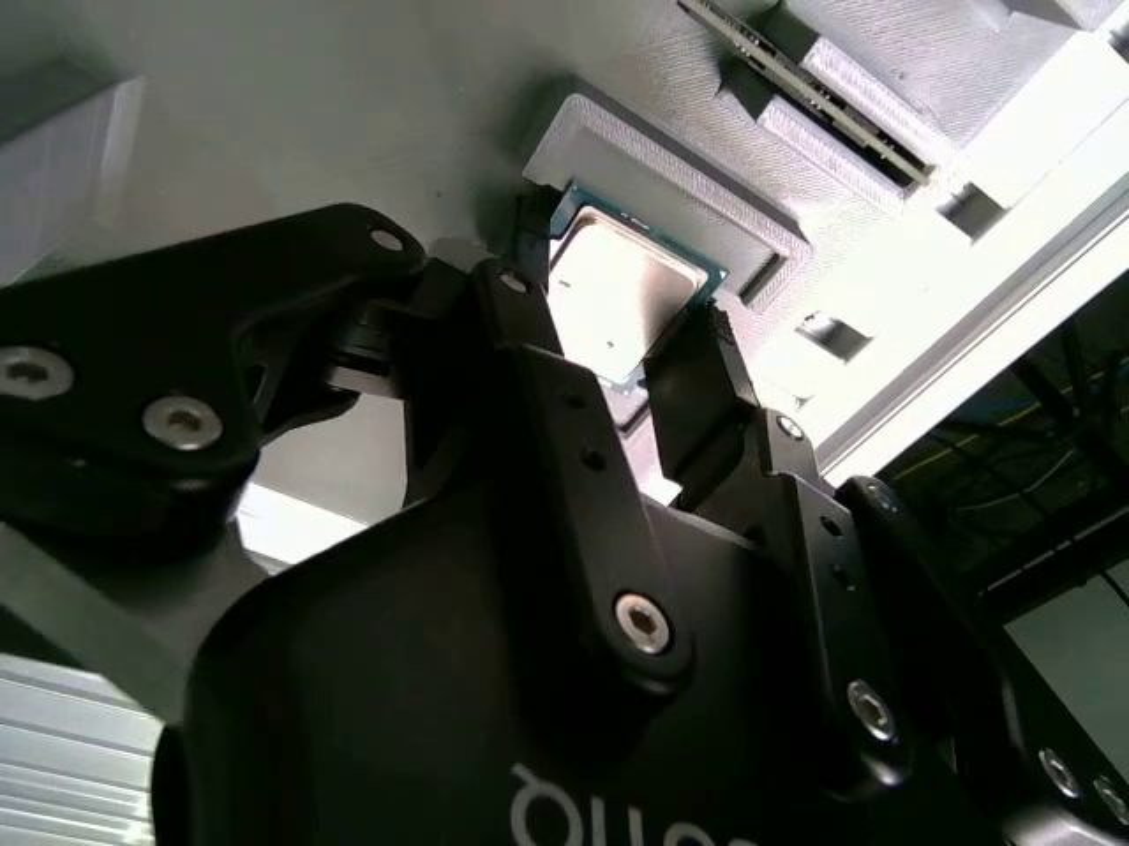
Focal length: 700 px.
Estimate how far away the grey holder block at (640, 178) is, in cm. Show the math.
Real size ≈ 5.8 cm
Opposite edges: (543, 124), (798, 267)
Apparent size = √((798 - 543)² + (267 - 124)²) = 292 px
Distance from the camera = focal length × real size / apparent size = 700 × 5.8 / 292 = 13.9 cm
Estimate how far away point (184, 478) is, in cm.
6.3
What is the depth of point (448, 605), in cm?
7.0
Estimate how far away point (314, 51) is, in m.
0.126
